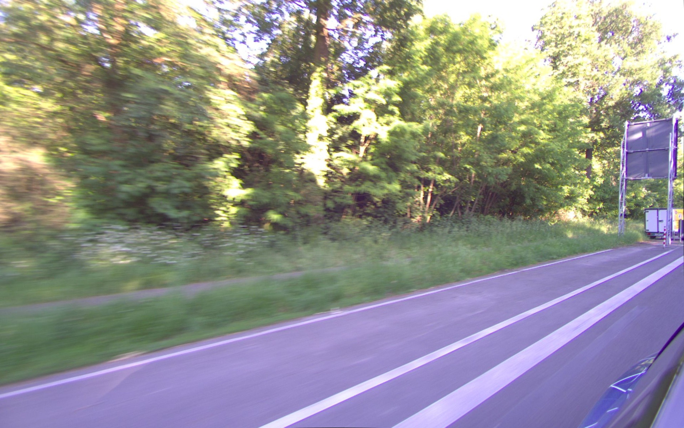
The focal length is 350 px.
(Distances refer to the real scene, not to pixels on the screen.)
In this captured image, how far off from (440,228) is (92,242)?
43.0 feet

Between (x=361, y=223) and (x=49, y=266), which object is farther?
(x=361, y=223)

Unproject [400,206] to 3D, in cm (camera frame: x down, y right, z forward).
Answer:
(-15, 286, 1613)

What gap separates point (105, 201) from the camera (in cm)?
896

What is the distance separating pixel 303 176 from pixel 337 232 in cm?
355

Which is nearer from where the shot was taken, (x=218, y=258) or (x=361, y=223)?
(x=218, y=258)

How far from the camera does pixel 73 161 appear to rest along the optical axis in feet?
29.7

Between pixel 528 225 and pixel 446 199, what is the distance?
20.8 feet

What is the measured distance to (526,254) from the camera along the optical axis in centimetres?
1134

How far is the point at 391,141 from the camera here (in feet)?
46.1

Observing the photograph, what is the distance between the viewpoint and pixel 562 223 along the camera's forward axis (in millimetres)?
28393

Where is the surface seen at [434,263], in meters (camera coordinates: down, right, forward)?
(1.25, 2.35, 8.57)

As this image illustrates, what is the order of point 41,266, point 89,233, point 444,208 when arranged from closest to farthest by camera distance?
point 41,266
point 89,233
point 444,208

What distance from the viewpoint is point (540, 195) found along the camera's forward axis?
25.2 metres

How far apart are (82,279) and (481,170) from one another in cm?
1710

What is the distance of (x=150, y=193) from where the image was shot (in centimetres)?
1083

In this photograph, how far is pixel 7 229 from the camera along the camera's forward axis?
26.6ft

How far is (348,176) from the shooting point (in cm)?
1626

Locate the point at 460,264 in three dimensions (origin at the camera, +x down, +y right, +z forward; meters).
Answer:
(1.34, 3.12, 8.97)

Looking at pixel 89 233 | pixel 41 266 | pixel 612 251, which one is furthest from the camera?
pixel 612 251

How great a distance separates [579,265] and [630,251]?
619 cm

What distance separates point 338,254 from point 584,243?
436 inches
